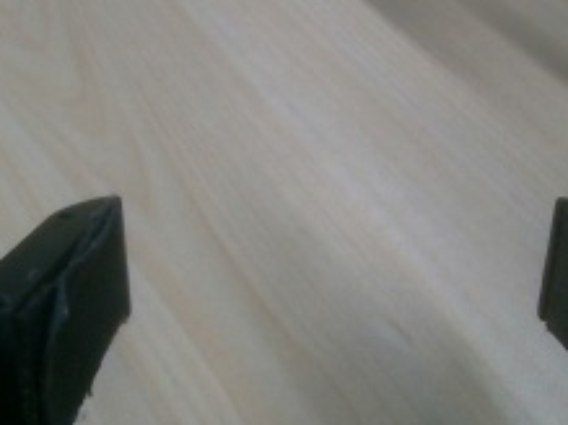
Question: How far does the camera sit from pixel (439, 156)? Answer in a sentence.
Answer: Looking through the camera, pixel (439, 156) is about 0.157 meters away.

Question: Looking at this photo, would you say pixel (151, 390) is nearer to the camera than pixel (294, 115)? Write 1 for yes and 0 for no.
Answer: 1

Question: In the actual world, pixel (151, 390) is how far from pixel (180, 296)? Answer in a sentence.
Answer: In the real scene, pixel (151, 390) and pixel (180, 296) are separated by 0.024 meters, point to point.

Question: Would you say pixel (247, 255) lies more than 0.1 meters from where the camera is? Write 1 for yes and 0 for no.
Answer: 1

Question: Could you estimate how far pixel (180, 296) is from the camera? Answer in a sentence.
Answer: The range from the camera to pixel (180, 296) is 0.149 meters.

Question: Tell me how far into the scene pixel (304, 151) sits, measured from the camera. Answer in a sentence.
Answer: The camera is separated from pixel (304, 151) by 0.163 meters.

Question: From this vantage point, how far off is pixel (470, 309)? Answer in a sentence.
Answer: From the viewpoint of this photo, pixel (470, 309) is 0.139 meters away.

